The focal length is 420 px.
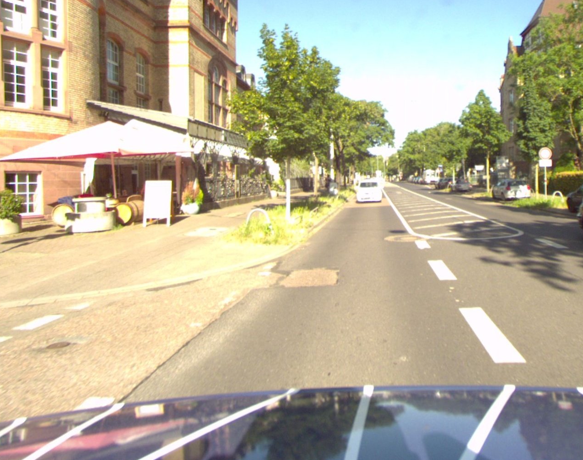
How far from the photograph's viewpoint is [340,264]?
8.49 m

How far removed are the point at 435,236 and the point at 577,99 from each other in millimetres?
26653

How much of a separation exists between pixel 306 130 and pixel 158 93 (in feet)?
52.6

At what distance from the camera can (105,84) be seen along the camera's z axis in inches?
762

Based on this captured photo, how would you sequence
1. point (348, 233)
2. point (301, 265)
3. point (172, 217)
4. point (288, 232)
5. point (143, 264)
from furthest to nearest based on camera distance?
point (172, 217) > point (348, 233) > point (288, 232) > point (143, 264) > point (301, 265)

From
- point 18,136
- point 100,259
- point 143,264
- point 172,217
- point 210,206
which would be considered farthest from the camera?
point 210,206

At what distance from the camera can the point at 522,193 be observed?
926 inches

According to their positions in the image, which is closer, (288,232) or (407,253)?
(407,253)

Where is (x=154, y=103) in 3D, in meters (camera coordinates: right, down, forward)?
(-7.74, -7.56, 25.81)

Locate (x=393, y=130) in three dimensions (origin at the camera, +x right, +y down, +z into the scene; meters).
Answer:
(14.28, -13.60, 54.36)

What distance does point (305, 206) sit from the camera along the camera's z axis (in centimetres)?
1886

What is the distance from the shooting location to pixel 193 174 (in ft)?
53.9

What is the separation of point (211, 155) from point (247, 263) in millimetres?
10914

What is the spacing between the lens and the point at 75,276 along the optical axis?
869 centimetres

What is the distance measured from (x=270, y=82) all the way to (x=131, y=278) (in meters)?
7.83

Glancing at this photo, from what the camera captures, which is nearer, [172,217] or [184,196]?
[172,217]

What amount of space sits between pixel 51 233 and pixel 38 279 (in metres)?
5.93

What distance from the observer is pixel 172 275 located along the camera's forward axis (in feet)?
27.4

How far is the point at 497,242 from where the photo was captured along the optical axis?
31.4 feet

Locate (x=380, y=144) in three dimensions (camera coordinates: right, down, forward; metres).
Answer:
(13.95, -12.92, 60.99)

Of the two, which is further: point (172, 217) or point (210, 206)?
point (210, 206)

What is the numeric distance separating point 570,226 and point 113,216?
46.7ft

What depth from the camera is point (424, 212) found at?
58.6ft
